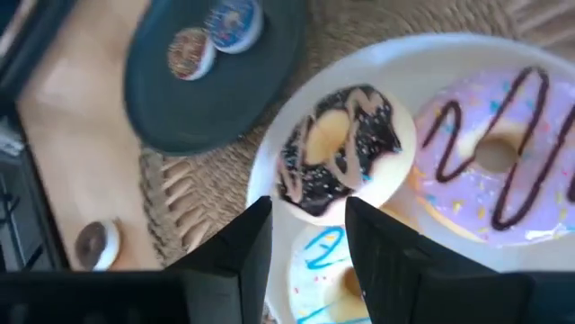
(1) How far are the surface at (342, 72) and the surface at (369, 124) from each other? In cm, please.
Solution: 6.3 cm.
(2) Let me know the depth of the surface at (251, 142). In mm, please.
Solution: 237 mm.
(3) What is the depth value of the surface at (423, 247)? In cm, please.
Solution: 6.7 cm.
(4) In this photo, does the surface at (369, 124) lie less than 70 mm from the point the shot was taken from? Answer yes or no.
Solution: No.
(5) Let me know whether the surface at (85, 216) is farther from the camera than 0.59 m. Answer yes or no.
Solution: No.
